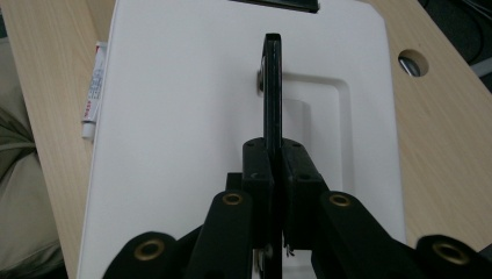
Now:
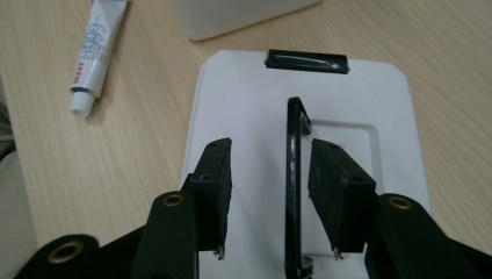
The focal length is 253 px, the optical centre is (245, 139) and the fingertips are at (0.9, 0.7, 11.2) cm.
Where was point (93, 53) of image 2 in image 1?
[98, 94]
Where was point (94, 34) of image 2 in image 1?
[99, 78]
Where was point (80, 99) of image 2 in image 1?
[88, 129]
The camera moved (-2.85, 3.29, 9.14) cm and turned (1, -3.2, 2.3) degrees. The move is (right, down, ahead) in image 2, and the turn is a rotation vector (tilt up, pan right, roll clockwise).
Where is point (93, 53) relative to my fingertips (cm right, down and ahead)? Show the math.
Same point in image 1: (98, 94)
Lens distortion: small
Corrected for the turn = (98, 94) rotated by (-1, 3.2, -2.3) degrees = (115, 105)
Shift in y = 105 - 53 = 52 px
Pixels from centre = 105 - 139 = -34 px
Depth = (focal length · move down - pixels from centre · move ahead) / shift = (253 · 3.29 - (-34) · 9.14) / 52 = (832.37 - (-310.76)) / 52 = 1143.13 / 52 = 22.0 cm
Right of the camera ≈ -13.4 cm
Down from the camera ≈ -7.5 cm
From the fingertips = (right, down, depth) - fingertips = (-13.4, -7.5, 22.0) - (0.9, 0.7, 11.2) = (-14.3, -8.2, 10.8) cm
Would the fingertips close on that exact spot? no
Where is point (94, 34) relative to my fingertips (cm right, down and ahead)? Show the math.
Same point in image 1: (99, 78)
Lens distortion: small
Corrected for the turn = (99, 78) rotated by (-1, 3.2, -2.3) degrees = (116, 90)
Shift in y = 90 - 34 = 56 px
Pixels from centre = 90 - 139 = -49 px
Depth = (focal length · move down - pixels from centre · move ahead) / shift = (253 · 3.29 - (-49) · 9.14) / 56 = (832.37 - (-447.86)) / 56 = 1280.23 / 56 = 22.9 cm
Right of the camera ≈ -13.8 cm
Down from the camera ≈ -9.6 cm
From the fingertips = (right, down, depth) - fingertips = (-13.8, -9.6, 22.9) - (0.9, 0.7, 11.2) = (-14.7, -10.3, 11.7) cm
Would the fingertips close on that exact spot? no
